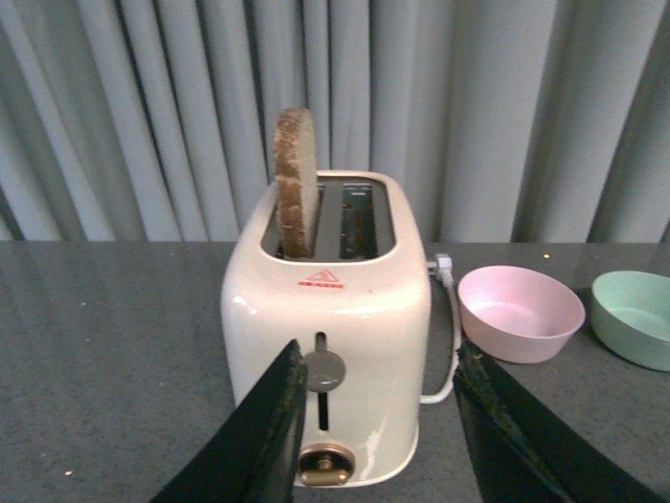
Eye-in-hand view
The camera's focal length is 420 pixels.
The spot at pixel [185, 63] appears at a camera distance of 48 cm.
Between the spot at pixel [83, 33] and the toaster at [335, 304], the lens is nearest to the toaster at [335, 304].
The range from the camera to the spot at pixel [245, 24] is 46 cm.
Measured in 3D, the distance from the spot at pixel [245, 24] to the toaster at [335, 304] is 39 cm.
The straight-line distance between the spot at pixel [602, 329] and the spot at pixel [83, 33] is 65 cm.
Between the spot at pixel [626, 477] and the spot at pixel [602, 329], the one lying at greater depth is the spot at pixel [602, 329].
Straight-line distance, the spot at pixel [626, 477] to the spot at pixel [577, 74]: 56 cm.
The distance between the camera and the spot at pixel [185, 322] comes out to 46 cm.
